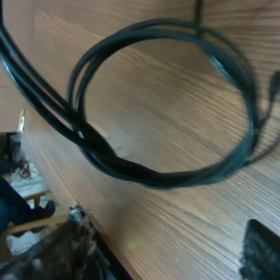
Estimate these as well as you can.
Guess how far the spot at (115,260) is from the lens. Use cm.

47.6

Depth to the spot at (199,144), please. Use cm.

32.1

What distance is the spot at (22,163) from the camera at in cm?

334.3

is the spot at (29,176) behind the spot at (179,18) depth-wise
Yes or no?

yes

